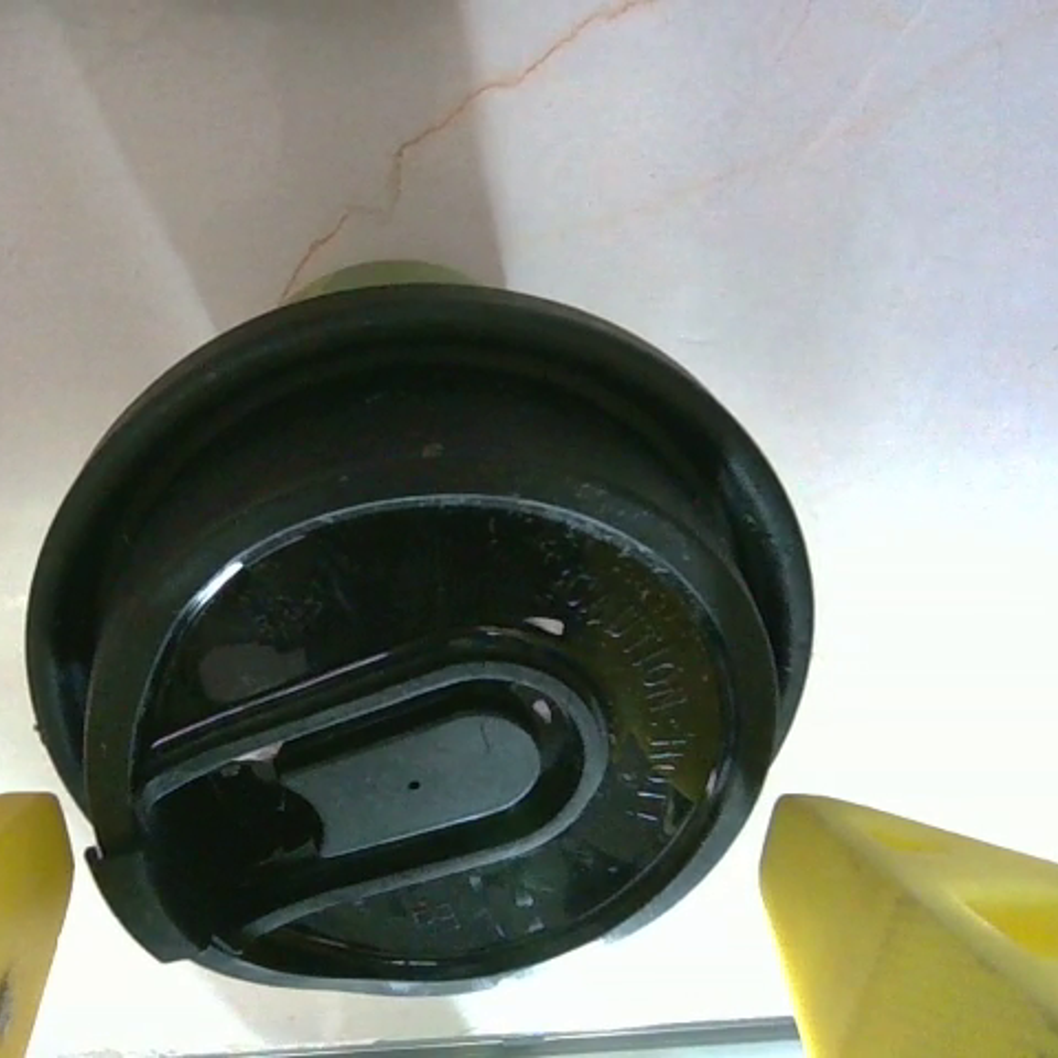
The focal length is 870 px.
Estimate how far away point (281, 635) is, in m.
0.081
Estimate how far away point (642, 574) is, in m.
0.080
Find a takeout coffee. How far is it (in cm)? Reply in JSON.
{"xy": [422, 662], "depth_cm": 8.2}
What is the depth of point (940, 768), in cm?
25.6
